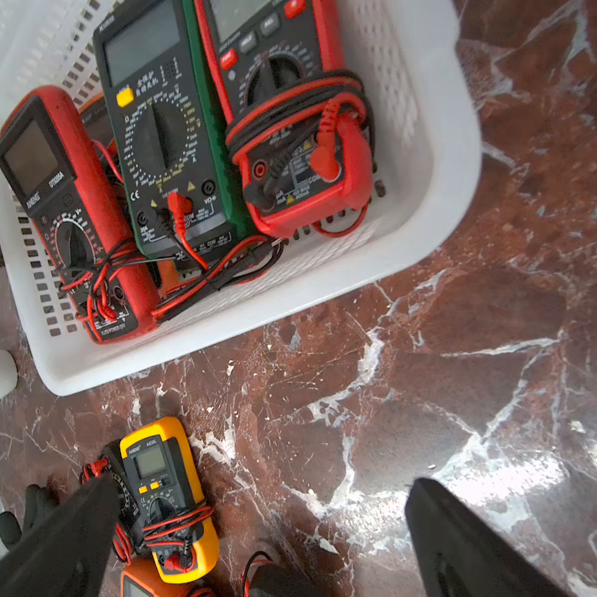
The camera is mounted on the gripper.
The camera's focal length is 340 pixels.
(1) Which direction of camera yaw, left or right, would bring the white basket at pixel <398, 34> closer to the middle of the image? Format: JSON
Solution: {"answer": "right"}
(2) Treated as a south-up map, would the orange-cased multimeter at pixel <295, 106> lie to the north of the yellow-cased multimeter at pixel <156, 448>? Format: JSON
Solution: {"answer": "no"}
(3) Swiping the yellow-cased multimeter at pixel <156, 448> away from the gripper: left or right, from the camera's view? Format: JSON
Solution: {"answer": "left"}
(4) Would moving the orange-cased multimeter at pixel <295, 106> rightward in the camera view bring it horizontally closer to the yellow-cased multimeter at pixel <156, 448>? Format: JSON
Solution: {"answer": "no"}
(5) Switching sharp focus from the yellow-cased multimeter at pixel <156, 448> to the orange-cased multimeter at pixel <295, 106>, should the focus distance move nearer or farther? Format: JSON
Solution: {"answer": "nearer"}
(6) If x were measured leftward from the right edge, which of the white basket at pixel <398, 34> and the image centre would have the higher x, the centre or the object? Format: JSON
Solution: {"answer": "the centre"}
